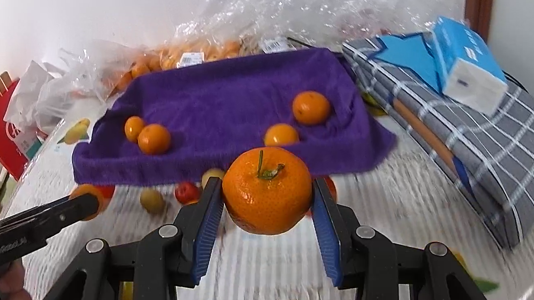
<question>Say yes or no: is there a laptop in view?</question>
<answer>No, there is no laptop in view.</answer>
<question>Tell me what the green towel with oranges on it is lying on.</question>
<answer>The towel with oranges on it is purple, not green, and it lies on a white surface.</answer>
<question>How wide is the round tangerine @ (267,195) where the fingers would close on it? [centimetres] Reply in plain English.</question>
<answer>Width-wise, the round tangerine @ (267,195) comes in at 4.0 centimeters.</answer>
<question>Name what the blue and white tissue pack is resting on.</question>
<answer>The checkered cloth</answer>
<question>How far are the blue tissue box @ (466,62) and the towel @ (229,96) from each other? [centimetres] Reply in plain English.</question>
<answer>From the blue tissue box @ (466,62) to the towel @ (229,96) it is 31.5 centimeters.</answer>
